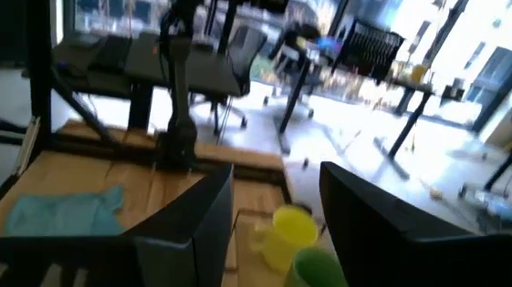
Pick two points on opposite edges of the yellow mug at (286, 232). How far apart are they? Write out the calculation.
Real size ≈ 11.7 cm
Opposite edges: (263, 257), (306, 212)
Size in pixels = sqrt((306 - 263)^2 + (257 - 212)^2) = 62 px
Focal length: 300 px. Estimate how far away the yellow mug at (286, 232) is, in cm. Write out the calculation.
Distance from the camera = focal length * real size / size in pixels = 300 * 11.7 / 62 = 56.6 cm
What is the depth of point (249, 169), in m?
1.051
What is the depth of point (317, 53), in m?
2.985
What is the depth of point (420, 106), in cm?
338.1
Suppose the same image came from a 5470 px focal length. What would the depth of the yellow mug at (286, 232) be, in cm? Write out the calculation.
Distance from the camera = focal length * real size / size in pixels = 5470 * 11.7 / 62 = 1032.2 cm
